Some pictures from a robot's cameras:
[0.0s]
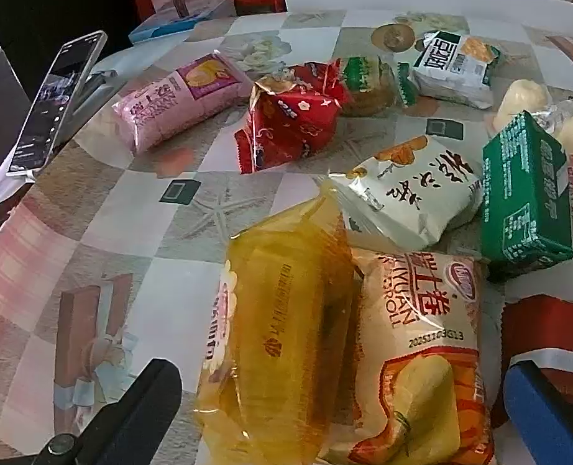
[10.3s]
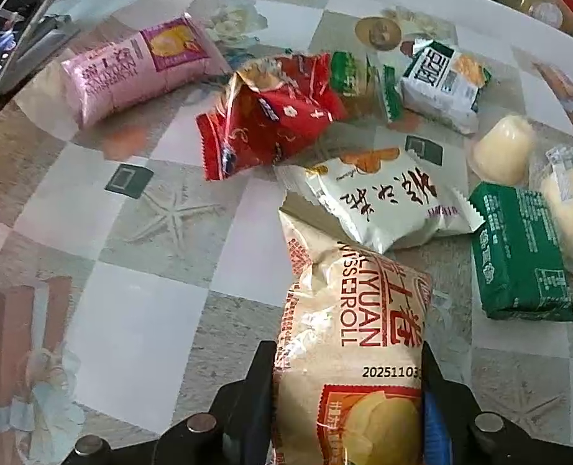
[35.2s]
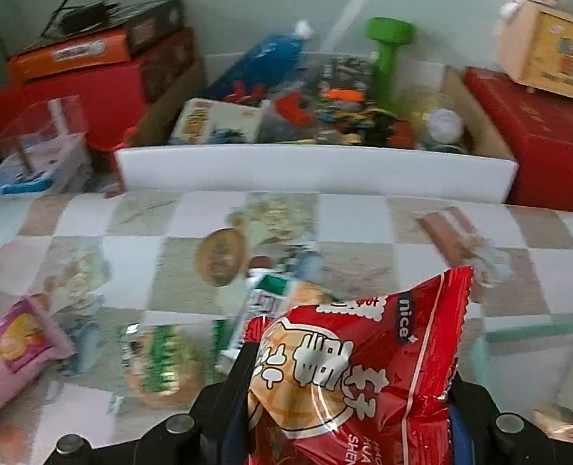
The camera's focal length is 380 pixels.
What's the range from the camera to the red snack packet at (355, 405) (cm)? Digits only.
8.3

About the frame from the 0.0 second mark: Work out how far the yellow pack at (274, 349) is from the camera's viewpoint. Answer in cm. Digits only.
11.2

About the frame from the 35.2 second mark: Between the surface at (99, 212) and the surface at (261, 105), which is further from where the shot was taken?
surface at (261, 105)

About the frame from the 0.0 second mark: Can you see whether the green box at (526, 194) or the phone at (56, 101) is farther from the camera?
phone

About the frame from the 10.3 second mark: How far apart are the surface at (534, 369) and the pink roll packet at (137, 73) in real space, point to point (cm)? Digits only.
27.4

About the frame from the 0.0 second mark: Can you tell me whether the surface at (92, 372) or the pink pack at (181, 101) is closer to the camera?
surface at (92, 372)

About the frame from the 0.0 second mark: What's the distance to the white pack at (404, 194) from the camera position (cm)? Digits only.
17.3

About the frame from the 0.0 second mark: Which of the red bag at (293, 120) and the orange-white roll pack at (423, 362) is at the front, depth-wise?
orange-white roll pack

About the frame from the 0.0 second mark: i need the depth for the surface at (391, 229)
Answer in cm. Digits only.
17.0

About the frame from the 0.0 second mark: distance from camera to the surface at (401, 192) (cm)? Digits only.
17.4

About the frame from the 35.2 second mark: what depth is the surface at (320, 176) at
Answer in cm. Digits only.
35.4

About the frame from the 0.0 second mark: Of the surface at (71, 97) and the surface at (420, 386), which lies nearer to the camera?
surface at (420, 386)

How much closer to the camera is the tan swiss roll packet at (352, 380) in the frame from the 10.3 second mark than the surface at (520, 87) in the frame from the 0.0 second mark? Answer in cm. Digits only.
10.1

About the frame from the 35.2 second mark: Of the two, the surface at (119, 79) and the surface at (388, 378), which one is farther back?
surface at (119, 79)

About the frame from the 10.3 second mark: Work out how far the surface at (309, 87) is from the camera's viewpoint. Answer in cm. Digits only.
17.6

